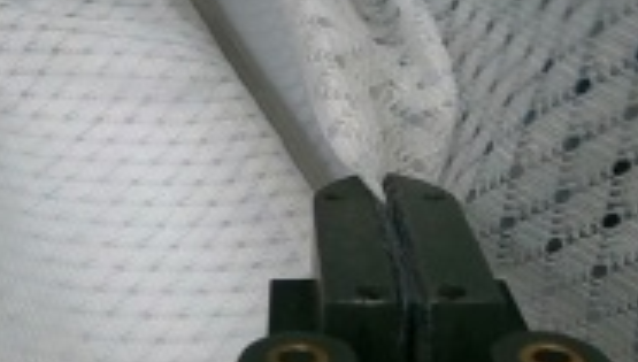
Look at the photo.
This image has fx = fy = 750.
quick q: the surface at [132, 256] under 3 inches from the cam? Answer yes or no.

no

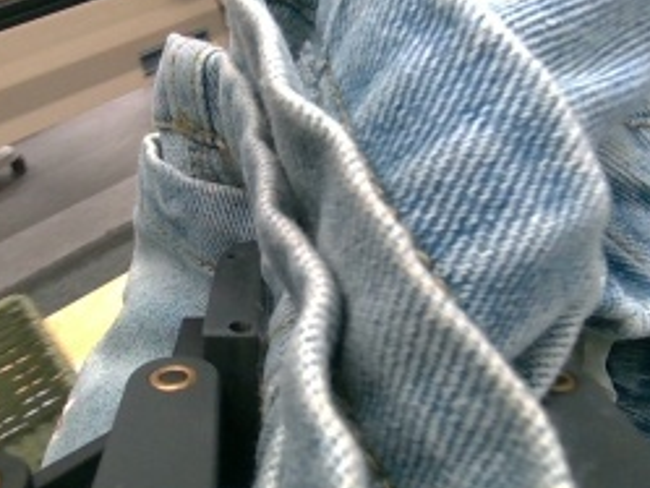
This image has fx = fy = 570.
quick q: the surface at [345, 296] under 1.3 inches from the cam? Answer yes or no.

no

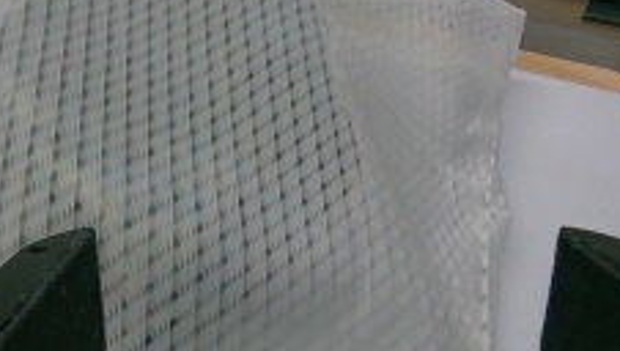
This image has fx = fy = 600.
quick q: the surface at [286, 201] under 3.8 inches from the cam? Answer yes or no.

no

